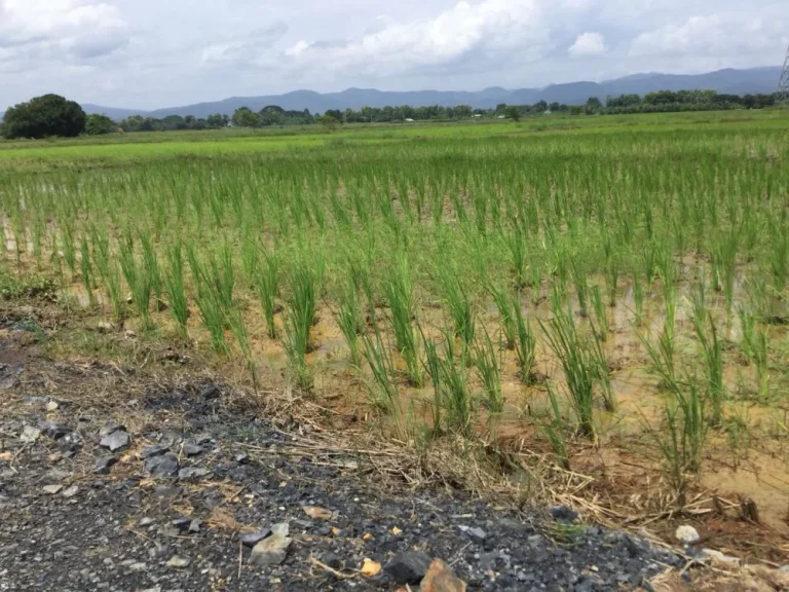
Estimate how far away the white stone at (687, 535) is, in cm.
192.1
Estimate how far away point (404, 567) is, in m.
1.731
